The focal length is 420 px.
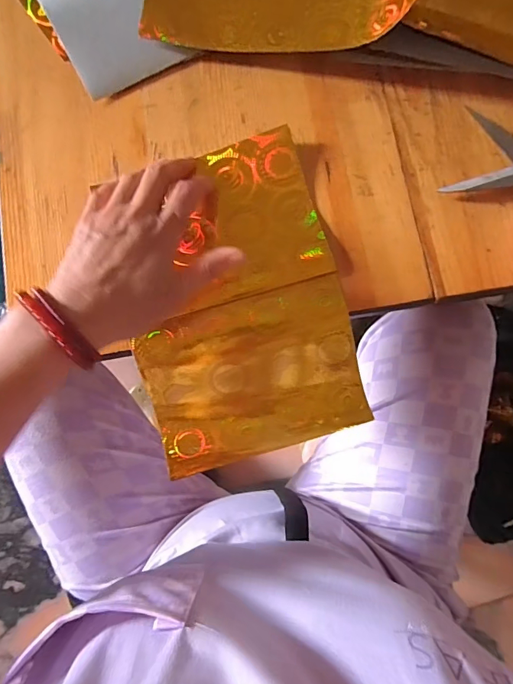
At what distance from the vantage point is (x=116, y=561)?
0.449 metres

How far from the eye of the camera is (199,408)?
351 millimetres

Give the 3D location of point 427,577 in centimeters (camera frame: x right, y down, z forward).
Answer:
(18.2, 25.2, 45.0)

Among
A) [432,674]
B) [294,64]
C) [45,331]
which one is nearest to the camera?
[432,674]

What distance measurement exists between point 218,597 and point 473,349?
340mm

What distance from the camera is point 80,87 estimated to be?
37.2 cm

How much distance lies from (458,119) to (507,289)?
0.518 feet

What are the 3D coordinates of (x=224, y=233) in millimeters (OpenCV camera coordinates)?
(-27, -91, 350)

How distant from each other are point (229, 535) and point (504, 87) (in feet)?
1.595

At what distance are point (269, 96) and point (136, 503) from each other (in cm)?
43.8

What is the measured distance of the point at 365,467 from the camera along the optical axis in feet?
1.553

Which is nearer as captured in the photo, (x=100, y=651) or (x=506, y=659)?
(x=100, y=651)

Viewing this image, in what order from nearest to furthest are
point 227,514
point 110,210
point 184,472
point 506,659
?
point 110,210 < point 184,472 < point 227,514 < point 506,659

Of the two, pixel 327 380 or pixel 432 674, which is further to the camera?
pixel 327 380

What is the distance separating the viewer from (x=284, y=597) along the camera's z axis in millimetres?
272

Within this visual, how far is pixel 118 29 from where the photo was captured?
1.195ft

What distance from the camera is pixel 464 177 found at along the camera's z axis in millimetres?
359

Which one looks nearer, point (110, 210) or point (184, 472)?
point (110, 210)

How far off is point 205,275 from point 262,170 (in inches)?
4.65

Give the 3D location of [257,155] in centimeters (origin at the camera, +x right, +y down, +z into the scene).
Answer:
(0.1, -16.0, 35.7)

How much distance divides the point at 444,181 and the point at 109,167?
292 millimetres

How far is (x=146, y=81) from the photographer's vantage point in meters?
0.376

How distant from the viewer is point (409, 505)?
449 millimetres
